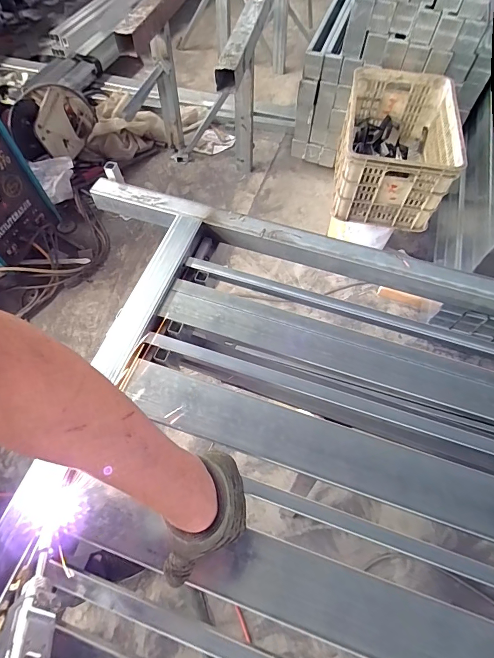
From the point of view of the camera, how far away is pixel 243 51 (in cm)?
136.2

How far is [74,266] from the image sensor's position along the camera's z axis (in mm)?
1615

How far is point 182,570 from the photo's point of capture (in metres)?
0.413

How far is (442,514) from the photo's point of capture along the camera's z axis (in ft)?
1.526

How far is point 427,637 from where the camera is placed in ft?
1.295

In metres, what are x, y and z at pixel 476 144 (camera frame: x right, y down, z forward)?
(1.007, -0.809, 1.580)

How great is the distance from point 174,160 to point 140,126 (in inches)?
10.66

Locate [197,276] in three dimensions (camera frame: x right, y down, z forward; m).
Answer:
(-0.087, -0.092, 0.635)

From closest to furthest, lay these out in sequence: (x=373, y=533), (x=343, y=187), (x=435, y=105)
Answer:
1. (x=373, y=533)
2. (x=343, y=187)
3. (x=435, y=105)

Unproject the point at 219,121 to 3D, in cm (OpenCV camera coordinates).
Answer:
(-16.6, -124.4, 215.7)

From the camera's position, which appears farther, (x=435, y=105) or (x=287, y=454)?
(x=435, y=105)

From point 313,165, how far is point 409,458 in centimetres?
180.4

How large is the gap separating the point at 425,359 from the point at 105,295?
4.537 feet

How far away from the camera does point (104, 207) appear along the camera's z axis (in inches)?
28.96

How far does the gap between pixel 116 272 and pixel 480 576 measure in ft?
5.259

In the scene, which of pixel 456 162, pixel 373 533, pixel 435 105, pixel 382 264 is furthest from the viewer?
pixel 435 105

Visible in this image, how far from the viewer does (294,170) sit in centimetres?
198.6

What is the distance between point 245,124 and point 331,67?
0.439 metres

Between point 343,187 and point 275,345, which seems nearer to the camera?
point 275,345

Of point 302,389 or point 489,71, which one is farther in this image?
point 489,71

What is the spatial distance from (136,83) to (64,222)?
3.977 ft

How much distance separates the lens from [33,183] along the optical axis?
1578 millimetres

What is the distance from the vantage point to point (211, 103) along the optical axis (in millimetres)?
2157
